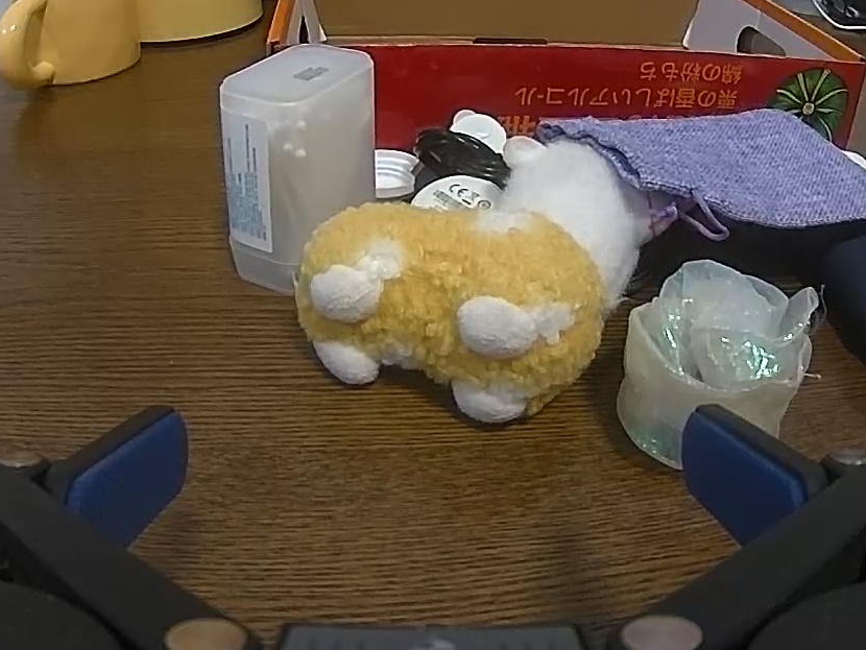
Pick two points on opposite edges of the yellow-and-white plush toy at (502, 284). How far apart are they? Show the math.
True span ~ 12.3 cm
Opposite edges: (323, 362), (649, 221)
Apparent span = sqrt((649 - 323)**2 + (362 - 221)**2) = 355 px
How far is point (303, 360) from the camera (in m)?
0.273
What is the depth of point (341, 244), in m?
0.246
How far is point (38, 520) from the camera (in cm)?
7.7
